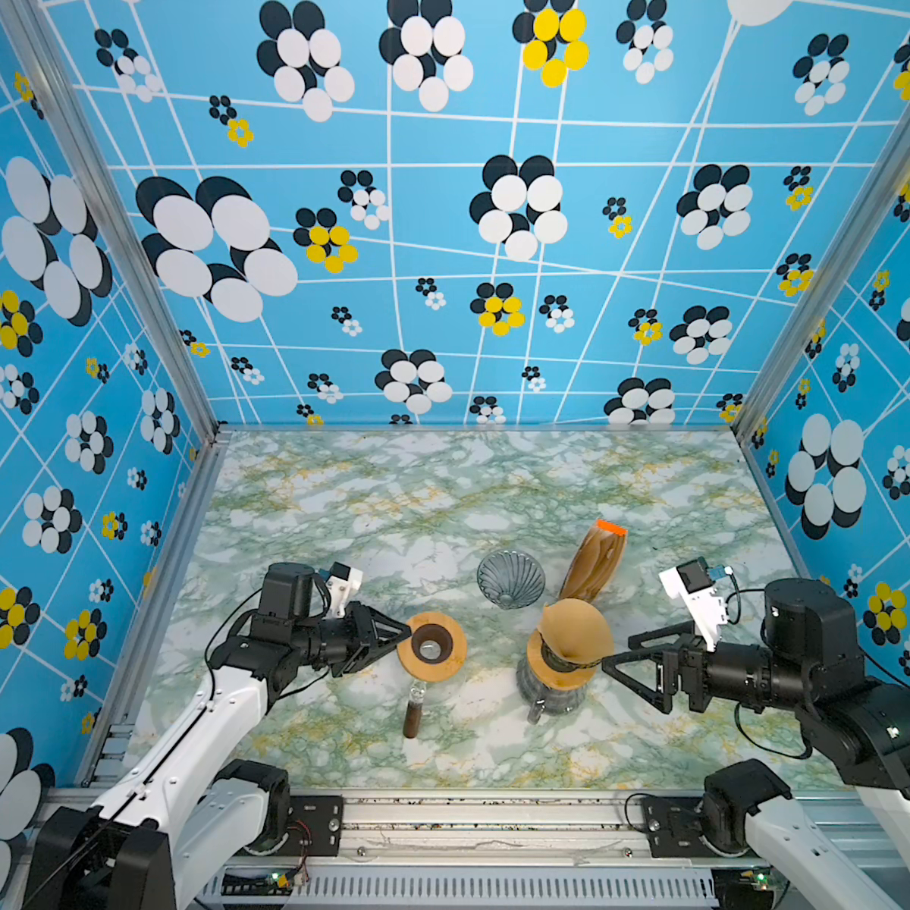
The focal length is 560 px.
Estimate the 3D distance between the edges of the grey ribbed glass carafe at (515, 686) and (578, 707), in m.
0.094
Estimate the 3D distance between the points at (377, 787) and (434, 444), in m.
0.666
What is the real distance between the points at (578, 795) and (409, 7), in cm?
108.1
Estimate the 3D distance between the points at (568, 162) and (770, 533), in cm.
75.2
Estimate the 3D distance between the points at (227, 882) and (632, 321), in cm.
110.6
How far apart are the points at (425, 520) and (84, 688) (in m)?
0.612
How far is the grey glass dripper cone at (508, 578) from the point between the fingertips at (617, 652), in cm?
31.9
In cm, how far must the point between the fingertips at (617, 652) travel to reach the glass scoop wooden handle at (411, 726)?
32.5
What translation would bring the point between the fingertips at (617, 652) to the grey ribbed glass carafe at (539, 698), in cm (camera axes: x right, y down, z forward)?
-6.5, 11.1, 14.8
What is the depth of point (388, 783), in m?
0.791
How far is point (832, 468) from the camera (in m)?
0.997
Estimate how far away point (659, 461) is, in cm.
117.1
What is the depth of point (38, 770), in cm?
76.1
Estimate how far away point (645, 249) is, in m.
0.958
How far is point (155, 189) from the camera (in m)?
0.880
